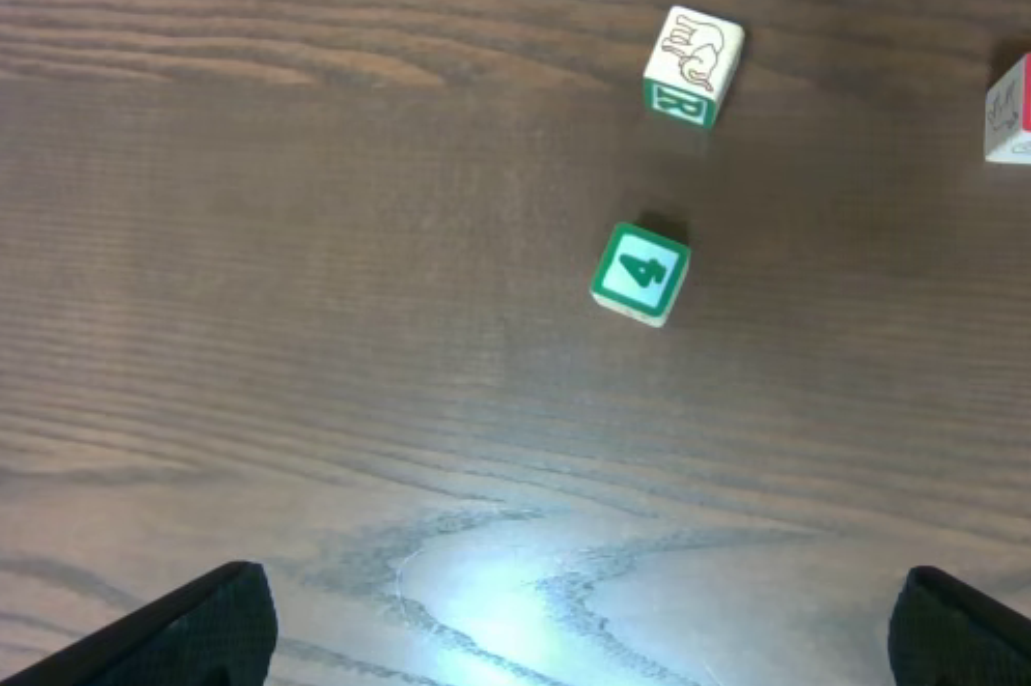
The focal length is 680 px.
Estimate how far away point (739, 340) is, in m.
0.276
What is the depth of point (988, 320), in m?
0.264
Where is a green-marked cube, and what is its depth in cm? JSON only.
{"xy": [646, 260], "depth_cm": 25.2}
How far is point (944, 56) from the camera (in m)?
0.272
